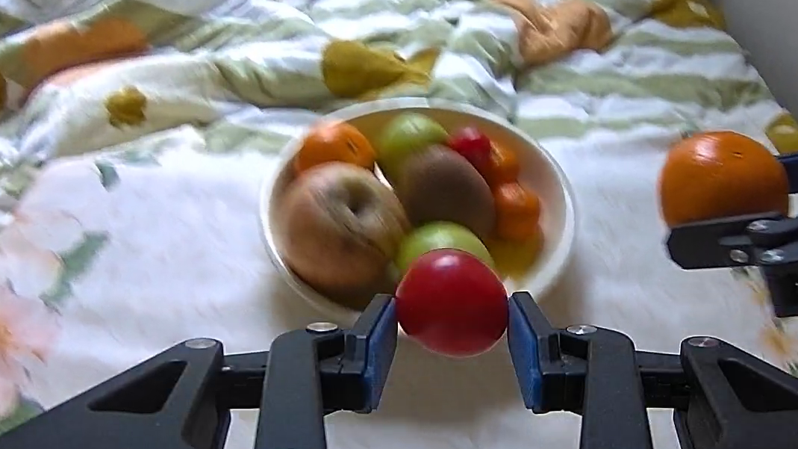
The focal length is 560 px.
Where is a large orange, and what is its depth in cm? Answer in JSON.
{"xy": [717, 173], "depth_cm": 19.4}
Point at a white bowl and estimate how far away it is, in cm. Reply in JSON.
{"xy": [543, 173], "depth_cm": 37.4}
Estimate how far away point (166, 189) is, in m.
0.378
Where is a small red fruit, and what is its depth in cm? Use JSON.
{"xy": [452, 301], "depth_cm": 13.9}
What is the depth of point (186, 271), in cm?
32.6
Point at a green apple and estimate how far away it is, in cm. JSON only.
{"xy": [410, 133], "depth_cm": 36.1}
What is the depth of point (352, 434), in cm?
26.1
